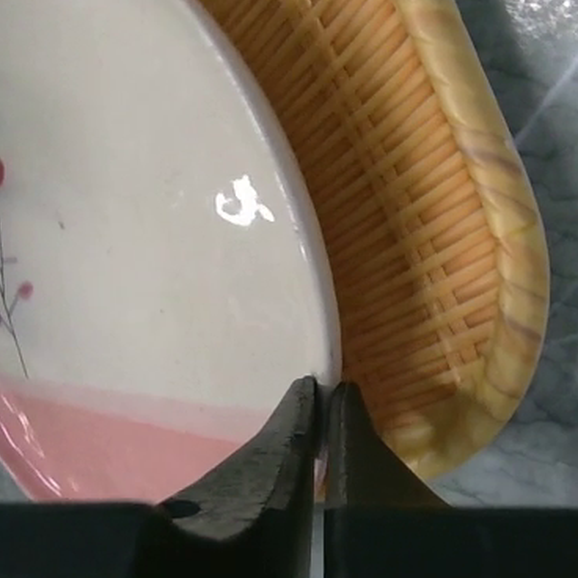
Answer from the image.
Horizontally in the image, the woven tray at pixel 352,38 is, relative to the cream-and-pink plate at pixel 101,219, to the right.
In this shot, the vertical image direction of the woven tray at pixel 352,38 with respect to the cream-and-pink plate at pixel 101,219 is up.
